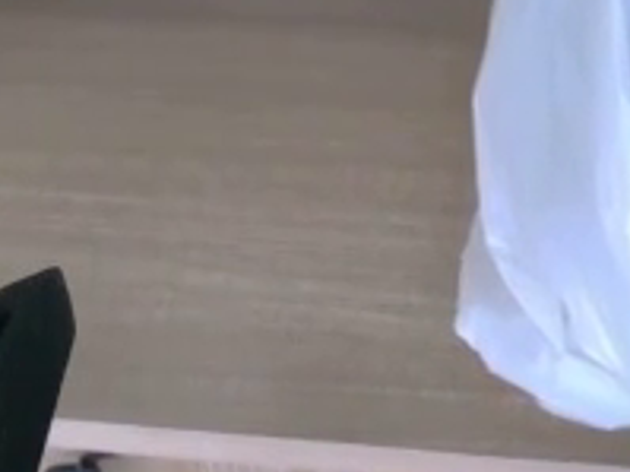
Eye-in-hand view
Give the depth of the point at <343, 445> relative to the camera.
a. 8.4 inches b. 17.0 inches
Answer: b
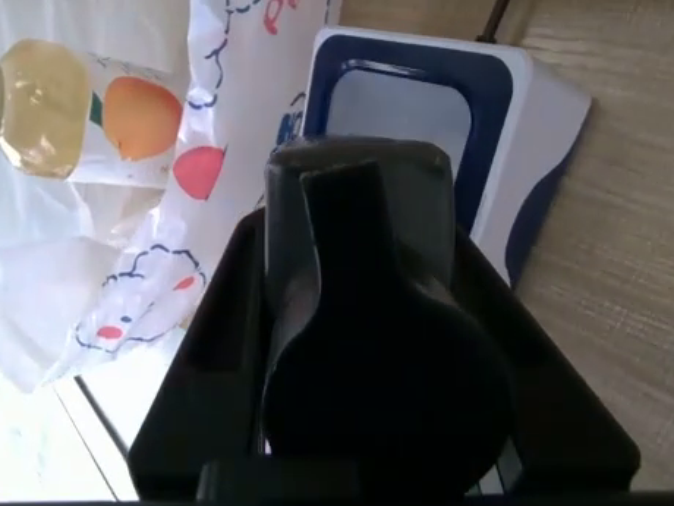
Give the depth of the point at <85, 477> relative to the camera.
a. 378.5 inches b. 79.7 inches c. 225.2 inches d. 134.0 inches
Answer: b
